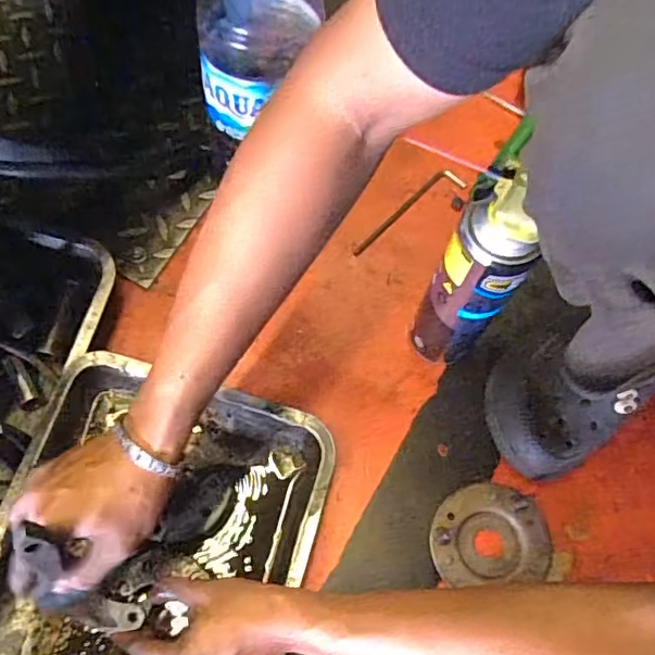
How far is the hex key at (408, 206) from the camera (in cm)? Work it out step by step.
Opposite edges: (358, 244), (466, 191)
Physical span ≈ 13.1 cm
Span in the image = √((466 - 358)² + (244 - 191)²) = 120 px
Focal length ≈ 610 px
Distance = focal length × physical span / span in the image = 610 × 13.1 / 120 = 66.6 cm
